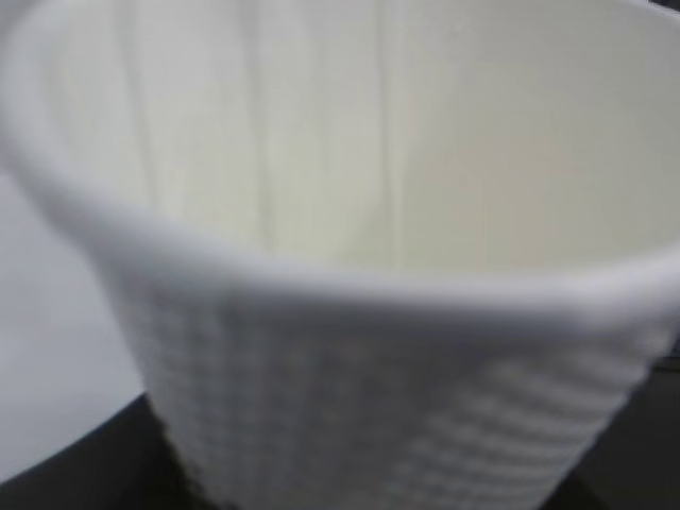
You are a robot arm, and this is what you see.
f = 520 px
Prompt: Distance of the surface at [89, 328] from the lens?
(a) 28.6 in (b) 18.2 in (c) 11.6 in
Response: (b)

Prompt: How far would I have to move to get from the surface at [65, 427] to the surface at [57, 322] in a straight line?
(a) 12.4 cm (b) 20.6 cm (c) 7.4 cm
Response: (a)

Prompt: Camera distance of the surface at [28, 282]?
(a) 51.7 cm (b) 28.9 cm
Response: (a)

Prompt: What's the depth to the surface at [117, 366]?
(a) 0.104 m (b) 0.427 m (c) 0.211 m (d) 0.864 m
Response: (b)

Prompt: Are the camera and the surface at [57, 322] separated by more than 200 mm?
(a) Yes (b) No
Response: (a)

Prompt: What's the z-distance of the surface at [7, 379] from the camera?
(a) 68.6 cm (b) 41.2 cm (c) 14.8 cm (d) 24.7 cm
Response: (b)

